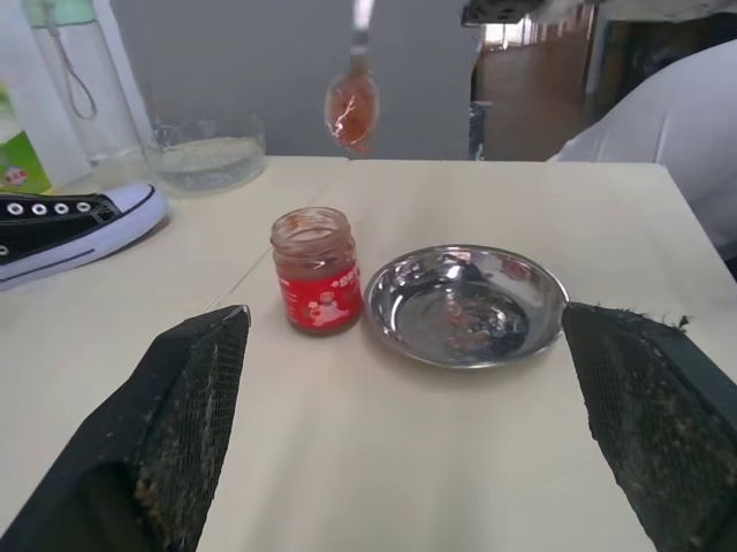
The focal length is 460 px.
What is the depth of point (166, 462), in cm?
6.2
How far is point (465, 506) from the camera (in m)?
0.220
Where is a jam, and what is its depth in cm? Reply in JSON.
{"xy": [313, 242], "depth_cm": 29.9}
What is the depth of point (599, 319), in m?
0.086
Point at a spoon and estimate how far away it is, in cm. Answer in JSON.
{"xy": [351, 98], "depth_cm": 23.2}
